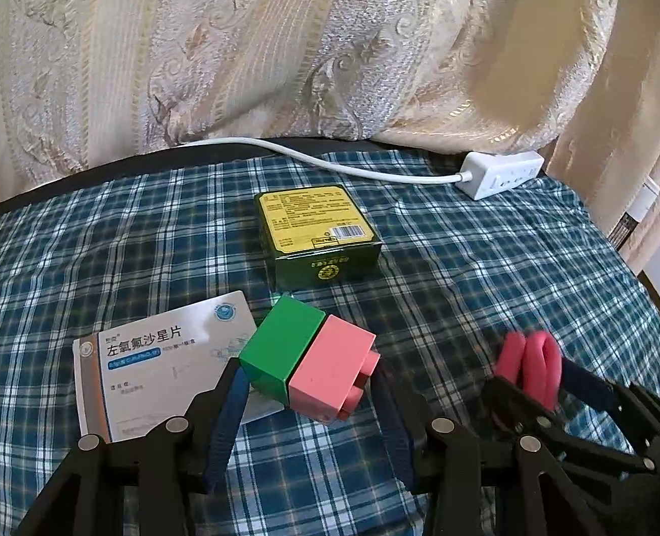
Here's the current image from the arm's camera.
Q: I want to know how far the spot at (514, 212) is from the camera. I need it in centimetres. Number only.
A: 30.0
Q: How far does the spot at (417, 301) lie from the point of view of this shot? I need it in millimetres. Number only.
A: 196
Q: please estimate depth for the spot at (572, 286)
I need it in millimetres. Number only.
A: 233
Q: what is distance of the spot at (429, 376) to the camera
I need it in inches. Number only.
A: 6.3
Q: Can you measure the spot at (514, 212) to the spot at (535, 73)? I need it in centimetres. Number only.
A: 16.4
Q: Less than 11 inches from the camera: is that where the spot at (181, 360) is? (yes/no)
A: yes
